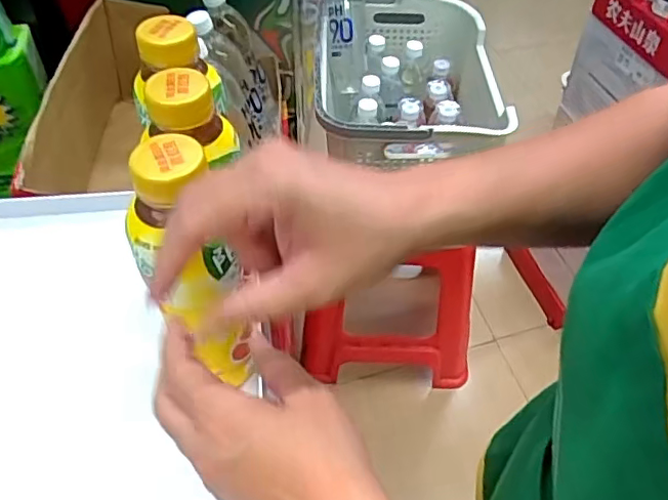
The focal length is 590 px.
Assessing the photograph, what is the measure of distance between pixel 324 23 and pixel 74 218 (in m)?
0.594

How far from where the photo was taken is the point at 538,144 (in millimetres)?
323

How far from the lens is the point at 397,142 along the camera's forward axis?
80.2 centimetres

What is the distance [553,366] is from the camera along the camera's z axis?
1.406 meters

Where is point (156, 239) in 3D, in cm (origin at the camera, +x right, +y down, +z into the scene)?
(-9.8, -0.7, 33.5)

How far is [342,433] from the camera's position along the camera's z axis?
28.7 centimetres

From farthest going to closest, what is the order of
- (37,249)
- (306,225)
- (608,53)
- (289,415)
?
1. (608,53)
2. (37,249)
3. (289,415)
4. (306,225)

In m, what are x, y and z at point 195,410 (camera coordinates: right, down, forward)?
(-0.064, 0.073, 0.285)

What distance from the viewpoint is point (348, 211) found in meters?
0.260

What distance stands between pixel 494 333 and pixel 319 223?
1.247m

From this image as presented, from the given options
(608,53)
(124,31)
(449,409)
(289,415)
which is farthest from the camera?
(449,409)

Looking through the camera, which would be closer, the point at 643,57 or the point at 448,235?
the point at 448,235

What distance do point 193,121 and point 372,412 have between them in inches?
39.62

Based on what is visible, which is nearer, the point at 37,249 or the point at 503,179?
the point at 503,179

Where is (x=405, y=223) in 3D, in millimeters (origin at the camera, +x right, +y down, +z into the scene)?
(33, -12, 266)

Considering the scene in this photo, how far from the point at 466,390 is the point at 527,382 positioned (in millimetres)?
164

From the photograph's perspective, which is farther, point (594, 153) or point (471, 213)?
point (594, 153)

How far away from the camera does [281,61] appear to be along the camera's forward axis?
0.960 metres

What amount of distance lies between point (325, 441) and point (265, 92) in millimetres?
701

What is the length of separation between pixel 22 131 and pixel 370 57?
580mm

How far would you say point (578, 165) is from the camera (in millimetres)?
307

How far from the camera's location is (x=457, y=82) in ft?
3.509

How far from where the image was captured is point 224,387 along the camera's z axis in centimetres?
28.9
